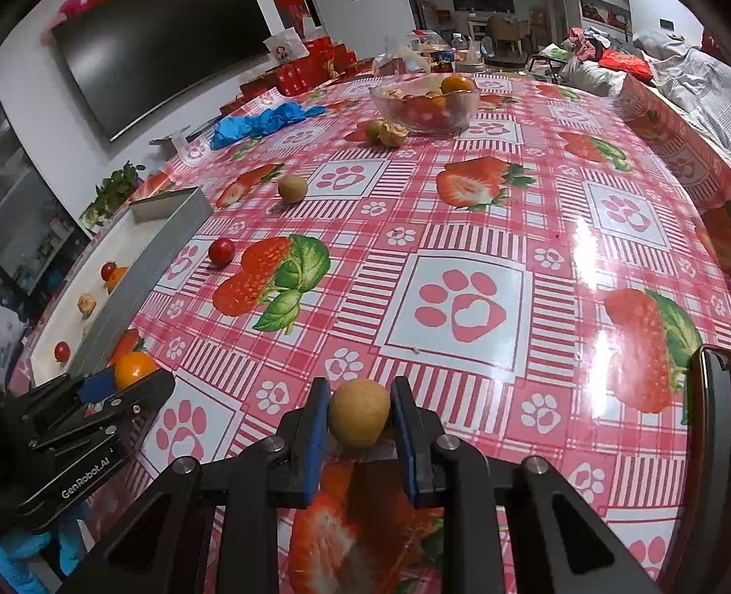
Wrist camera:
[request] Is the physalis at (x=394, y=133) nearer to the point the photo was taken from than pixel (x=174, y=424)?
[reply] nope
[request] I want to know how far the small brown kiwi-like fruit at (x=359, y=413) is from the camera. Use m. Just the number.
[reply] 0.099
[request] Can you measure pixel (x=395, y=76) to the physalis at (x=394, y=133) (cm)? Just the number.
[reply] 37.2
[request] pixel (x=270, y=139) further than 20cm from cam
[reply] yep
